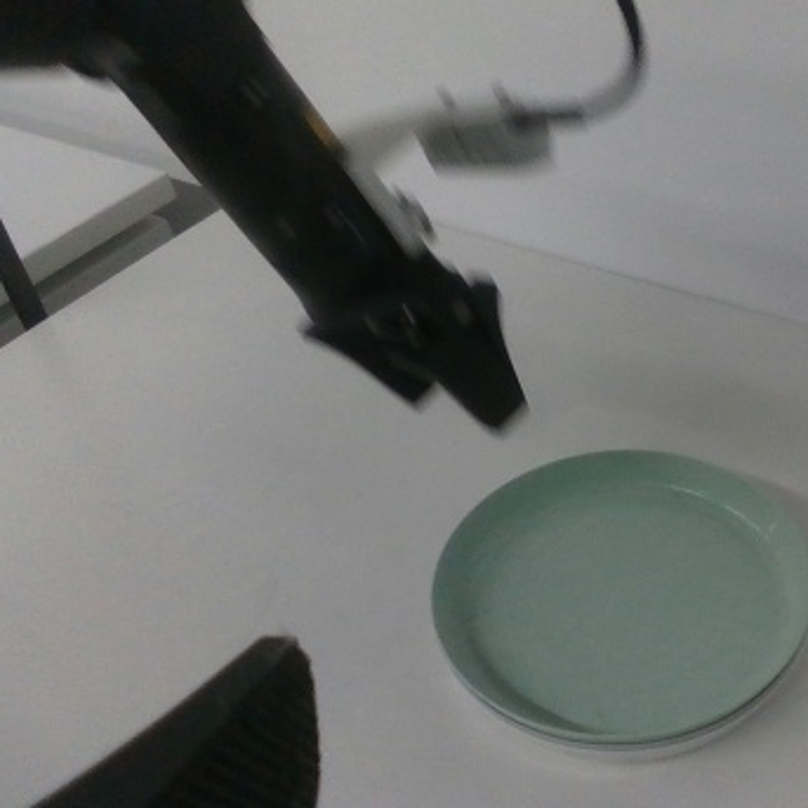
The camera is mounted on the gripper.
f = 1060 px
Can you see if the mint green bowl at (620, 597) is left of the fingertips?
no

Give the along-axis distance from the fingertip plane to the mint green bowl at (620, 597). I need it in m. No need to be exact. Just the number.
0.38

